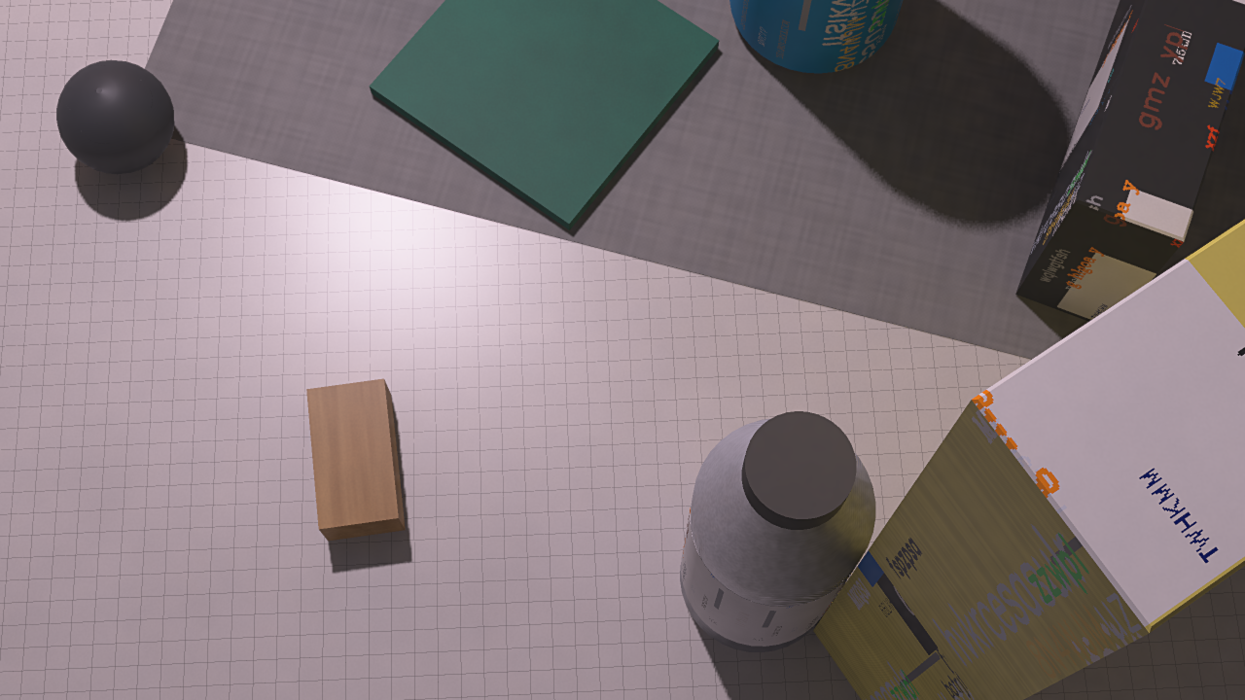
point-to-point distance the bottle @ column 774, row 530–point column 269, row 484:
22 centimetres
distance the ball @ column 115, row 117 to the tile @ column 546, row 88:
16 centimetres
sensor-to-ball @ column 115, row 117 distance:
60 centimetres
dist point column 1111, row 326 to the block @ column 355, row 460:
32 centimetres
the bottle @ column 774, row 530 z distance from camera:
46 centimetres
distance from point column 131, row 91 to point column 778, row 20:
24 centimetres
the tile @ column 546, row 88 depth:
64 centimetres
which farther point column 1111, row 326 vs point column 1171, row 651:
point column 1171, row 651
